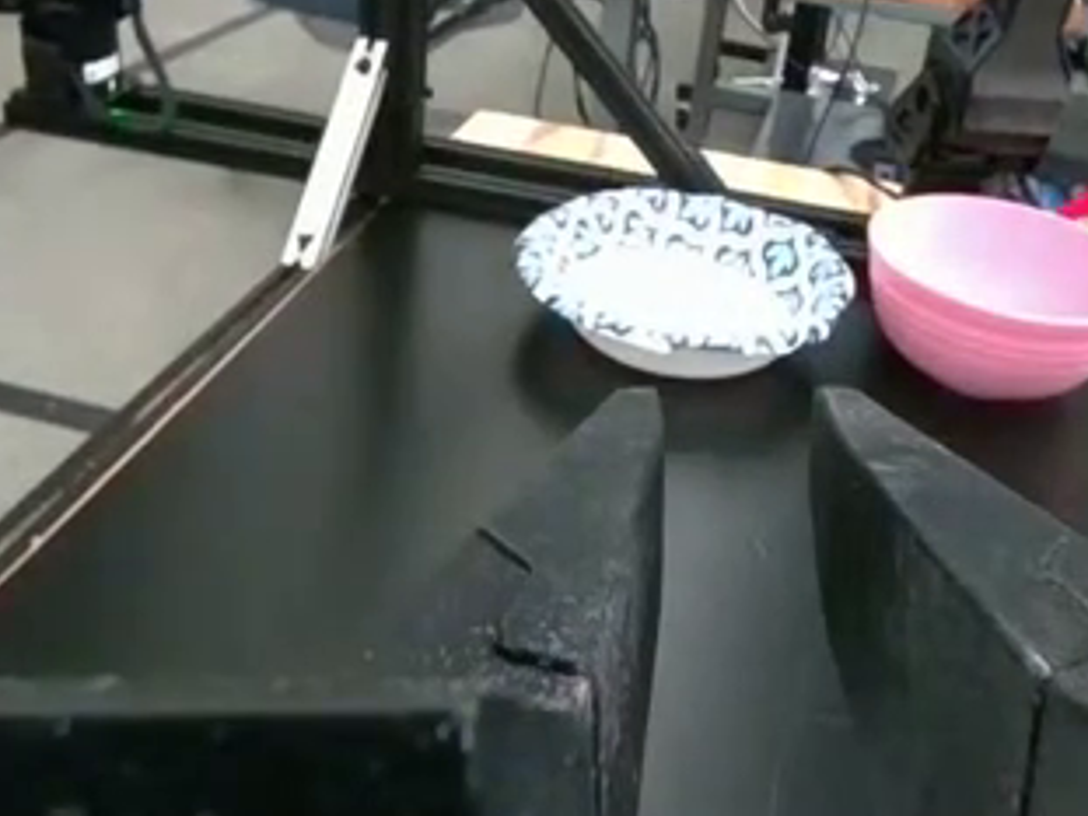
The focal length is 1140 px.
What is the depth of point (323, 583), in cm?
43.9
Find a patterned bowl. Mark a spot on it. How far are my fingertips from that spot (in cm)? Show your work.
Where the fingertips would meet: pixel (763, 451), depth ≈ 10.9 cm
Patterned bowl: pixel (701, 285), depth ≈ 67.1 cm
Forward = object depth - fingertip depth = 67.1 - 10.9 = 56.2 cm
Right of the fingertips ≈ 1.8 cm
Down from the fingertips ≈ -0.2 cm
Distance = √(forward² + right² + down²) = √(56.2² + 1.8² + (-0.2)²) = 56.2 cm
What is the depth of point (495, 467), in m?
0.515
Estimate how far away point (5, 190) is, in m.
2.614
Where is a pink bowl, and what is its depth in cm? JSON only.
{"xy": [1012, 320], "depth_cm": 55.5}
